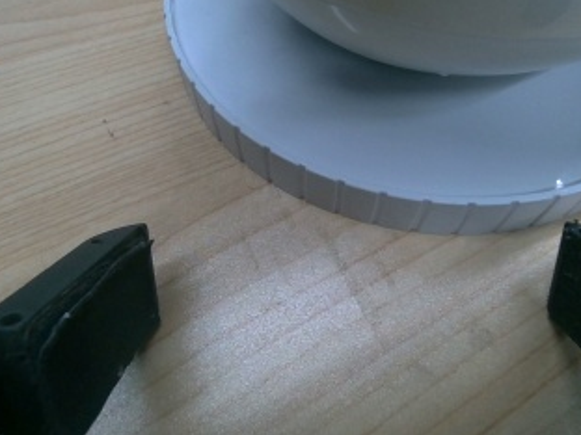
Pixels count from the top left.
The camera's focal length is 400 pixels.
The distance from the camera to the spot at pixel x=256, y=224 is 13.4 cm.
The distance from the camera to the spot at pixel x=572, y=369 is 11.0 cm.
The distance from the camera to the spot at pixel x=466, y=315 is 11.8 cm.
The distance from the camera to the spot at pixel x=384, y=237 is 13.0 cm.
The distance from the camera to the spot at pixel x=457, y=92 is 13.5 cm.
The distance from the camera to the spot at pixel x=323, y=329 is 11.7 cm.
